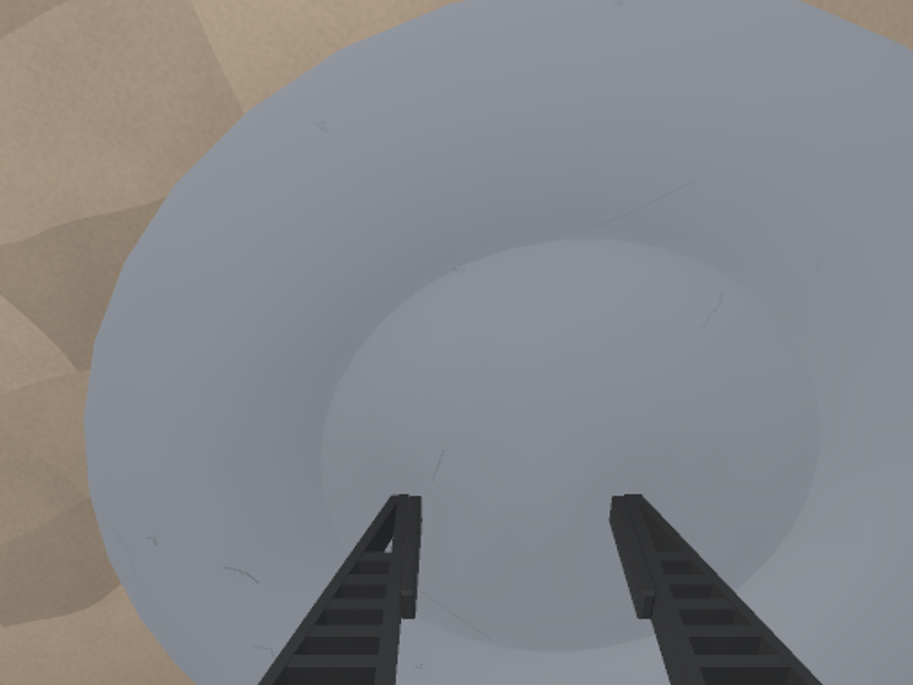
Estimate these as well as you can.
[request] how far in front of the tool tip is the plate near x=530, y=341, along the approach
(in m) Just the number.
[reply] 0.007
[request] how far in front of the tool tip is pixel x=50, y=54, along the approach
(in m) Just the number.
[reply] 0.012
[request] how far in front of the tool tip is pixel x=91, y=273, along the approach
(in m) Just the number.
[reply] 0.011
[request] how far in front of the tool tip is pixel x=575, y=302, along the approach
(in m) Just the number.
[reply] 0.007
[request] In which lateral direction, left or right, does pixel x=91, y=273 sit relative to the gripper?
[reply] left
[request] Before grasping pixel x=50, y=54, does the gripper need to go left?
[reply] yes
